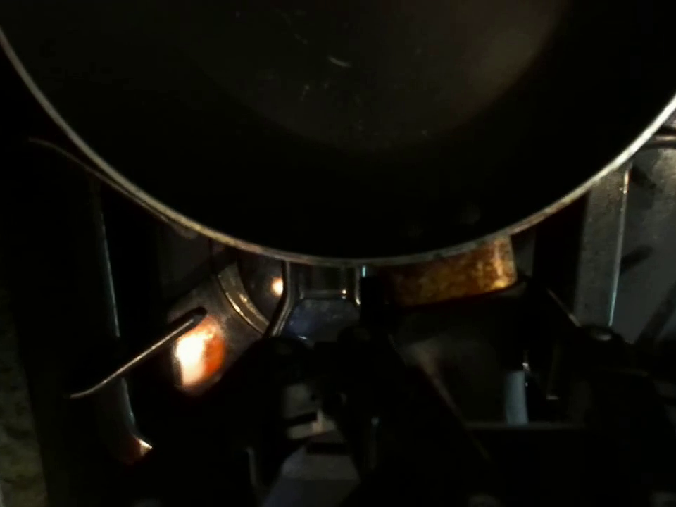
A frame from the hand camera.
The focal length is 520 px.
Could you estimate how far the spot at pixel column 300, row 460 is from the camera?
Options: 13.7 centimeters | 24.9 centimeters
24.9 centimeters
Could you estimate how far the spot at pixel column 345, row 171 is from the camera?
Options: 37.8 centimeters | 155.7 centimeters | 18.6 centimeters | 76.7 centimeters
18.6 centimeters
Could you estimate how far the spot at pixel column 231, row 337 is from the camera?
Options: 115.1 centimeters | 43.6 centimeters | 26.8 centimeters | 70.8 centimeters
26.8 centimeters
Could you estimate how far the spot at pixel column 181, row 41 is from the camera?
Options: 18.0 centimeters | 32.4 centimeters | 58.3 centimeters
18.0 centimeters
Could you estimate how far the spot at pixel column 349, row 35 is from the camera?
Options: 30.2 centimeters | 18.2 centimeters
18.2 centimeters
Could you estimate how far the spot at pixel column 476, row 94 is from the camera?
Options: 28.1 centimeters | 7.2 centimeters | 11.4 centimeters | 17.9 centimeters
17.9 centimeters
